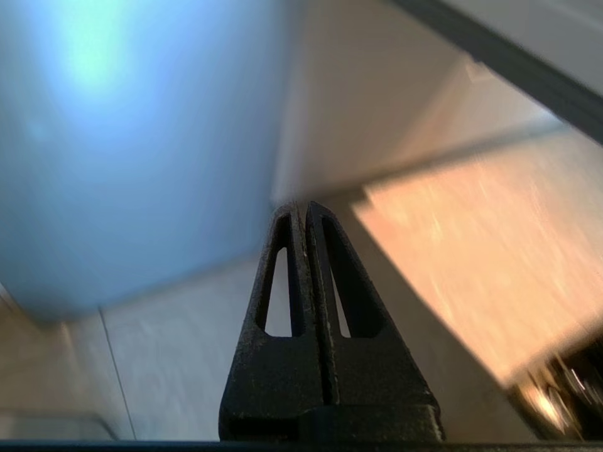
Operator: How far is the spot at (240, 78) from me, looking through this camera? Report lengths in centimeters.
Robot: 69.0cm
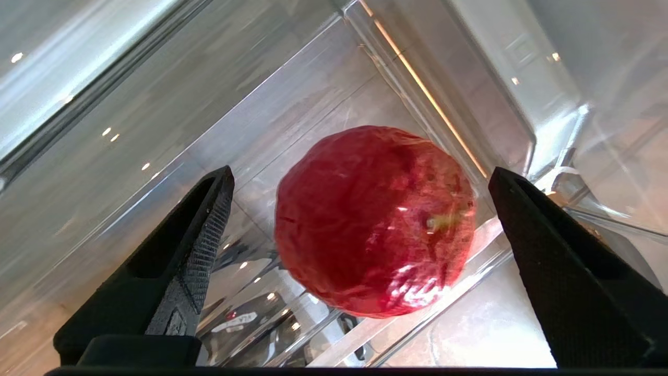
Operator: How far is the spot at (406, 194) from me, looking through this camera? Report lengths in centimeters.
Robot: 10.3cm
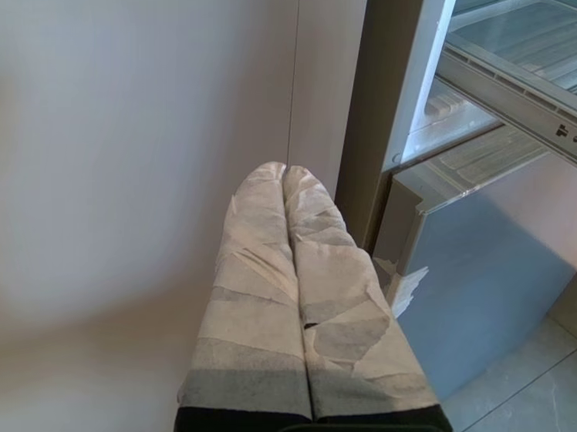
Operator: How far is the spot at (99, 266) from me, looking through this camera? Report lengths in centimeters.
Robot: 37.8cm
